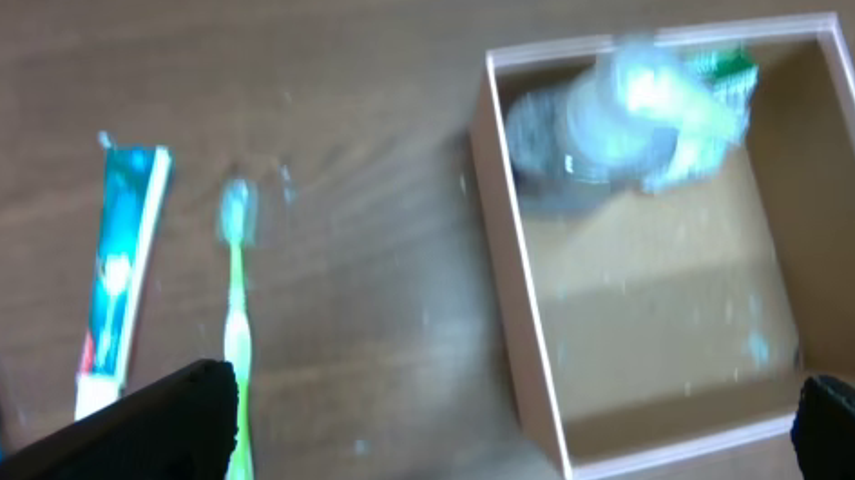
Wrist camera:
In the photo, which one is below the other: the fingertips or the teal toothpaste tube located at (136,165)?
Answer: the fingertips
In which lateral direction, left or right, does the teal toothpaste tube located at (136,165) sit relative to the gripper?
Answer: left
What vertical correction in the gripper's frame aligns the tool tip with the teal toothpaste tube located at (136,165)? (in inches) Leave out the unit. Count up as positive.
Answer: -2.4
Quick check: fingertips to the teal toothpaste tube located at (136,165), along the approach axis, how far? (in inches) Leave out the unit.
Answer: 9.1
